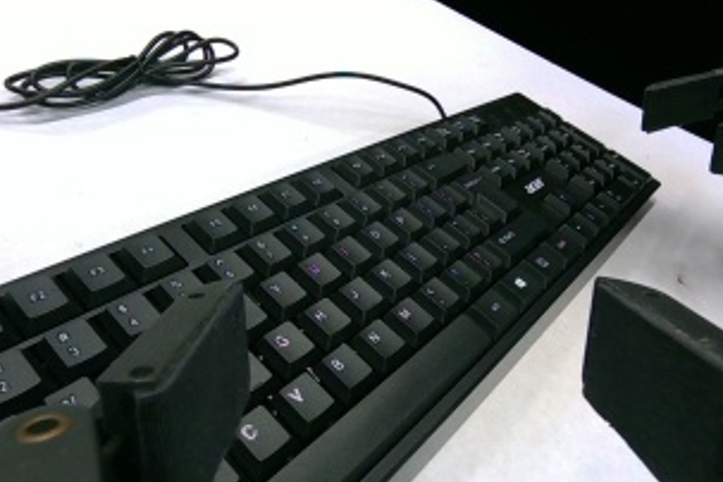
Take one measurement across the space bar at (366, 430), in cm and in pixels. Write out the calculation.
True size ≈ 1.6 cm
Endpoints: (349, 412), (386, 450)
Size in the image = √((386 − 349)² + (450 − 412)²) = 53 px
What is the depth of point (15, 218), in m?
0.210
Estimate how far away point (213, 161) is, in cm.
27.1
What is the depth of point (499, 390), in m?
0.213
